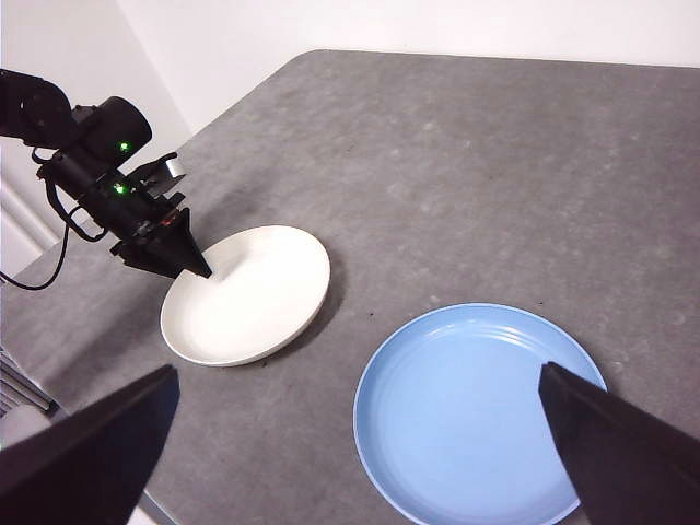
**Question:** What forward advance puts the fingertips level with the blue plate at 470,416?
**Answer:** 0.229 m.

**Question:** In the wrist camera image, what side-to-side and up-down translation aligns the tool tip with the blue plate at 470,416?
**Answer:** 0.092 m right; 0.195 m down.

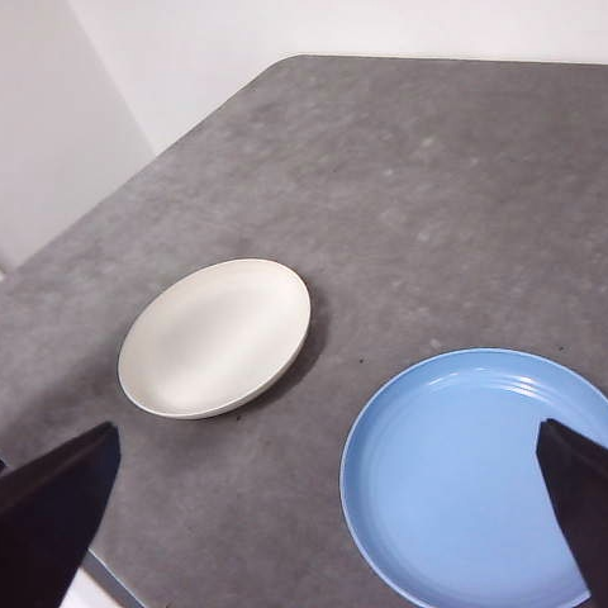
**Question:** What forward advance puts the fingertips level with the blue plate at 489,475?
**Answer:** 0.228 m.

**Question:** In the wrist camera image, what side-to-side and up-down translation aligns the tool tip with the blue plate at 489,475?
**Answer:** 0.113 m right; 0.189 m down.

